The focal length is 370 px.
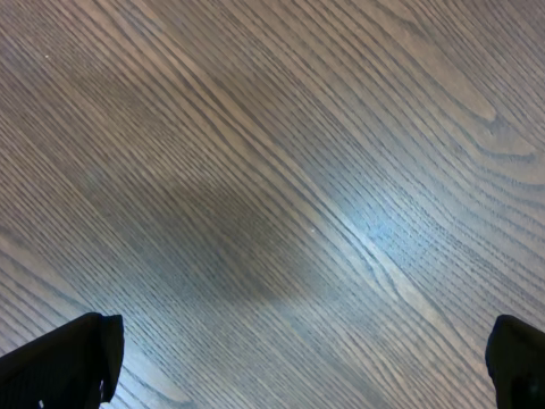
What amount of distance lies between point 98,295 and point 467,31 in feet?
1.00

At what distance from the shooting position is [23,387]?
2.65 inches

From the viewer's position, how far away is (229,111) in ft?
0.80

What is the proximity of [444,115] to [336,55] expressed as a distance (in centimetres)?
8.4

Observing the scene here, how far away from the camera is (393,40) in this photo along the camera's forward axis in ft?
0.80

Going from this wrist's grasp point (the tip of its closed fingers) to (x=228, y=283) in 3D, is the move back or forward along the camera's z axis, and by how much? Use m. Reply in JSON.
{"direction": "forward", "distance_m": 0.150}

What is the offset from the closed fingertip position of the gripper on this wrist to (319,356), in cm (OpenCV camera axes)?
(2.8, 6.9, 15.2)

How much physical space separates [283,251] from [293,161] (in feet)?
0.20

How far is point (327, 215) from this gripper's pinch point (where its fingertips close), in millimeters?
156

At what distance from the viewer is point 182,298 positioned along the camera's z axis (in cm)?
24.6

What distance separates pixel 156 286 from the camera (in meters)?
0.24

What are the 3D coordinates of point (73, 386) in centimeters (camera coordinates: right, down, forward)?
(-4.4, 4.0, 8.2)

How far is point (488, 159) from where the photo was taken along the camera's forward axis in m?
0.24

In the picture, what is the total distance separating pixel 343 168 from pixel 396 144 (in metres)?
0.04

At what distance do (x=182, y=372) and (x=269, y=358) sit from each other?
0.193 feet

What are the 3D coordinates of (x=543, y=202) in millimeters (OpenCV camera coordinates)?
(189, -1, 246)

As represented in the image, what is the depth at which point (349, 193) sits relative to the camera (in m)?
0.24

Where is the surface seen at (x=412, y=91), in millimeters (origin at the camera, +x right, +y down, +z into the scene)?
(95, -76, 244)

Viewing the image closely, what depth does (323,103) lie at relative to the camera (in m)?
0.24

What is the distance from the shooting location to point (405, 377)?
0.814 ft

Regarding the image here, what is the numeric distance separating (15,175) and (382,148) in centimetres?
23.9

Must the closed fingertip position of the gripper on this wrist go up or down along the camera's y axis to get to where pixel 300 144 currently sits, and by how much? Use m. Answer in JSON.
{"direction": "up", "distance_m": 0.073}
